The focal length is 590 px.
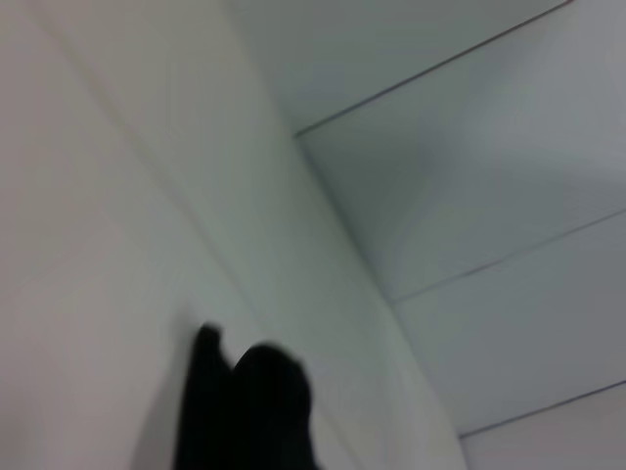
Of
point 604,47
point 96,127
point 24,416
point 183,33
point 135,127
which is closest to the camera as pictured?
point 24,416

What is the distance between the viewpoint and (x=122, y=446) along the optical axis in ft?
0.741

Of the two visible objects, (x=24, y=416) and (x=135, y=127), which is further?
(x=135, y=127)

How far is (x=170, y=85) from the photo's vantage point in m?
0.480

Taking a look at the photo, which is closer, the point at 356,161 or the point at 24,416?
the point at 24,416

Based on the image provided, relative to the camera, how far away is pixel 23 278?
0.215 meters

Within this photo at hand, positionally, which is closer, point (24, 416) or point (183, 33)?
point (24, 416)

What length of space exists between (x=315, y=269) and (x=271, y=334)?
247 millimetres

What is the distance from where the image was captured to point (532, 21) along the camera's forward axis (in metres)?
0.906

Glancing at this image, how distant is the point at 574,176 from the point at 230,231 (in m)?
0.756

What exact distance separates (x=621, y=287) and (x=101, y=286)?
1066 millimetres

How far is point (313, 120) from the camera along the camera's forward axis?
97.2 centimetres

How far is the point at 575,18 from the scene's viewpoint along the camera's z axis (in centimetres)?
90.7

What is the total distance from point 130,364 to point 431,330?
948 mm

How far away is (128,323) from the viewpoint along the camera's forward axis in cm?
26.7

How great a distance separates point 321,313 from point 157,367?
0.350 metres

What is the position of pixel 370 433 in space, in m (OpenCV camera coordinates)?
(0.063, 0.193, 0.594)

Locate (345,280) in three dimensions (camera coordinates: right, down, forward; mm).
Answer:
(55, 58, 825)

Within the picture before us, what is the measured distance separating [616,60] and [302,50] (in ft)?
1.596

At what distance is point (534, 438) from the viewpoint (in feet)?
3.868

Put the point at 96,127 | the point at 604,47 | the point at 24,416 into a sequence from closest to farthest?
the point at 24,416 < the point at 96,127 < the point at 604,47

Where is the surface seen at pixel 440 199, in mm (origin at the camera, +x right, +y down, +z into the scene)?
(231, -68, 1028)

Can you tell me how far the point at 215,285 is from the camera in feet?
1.252
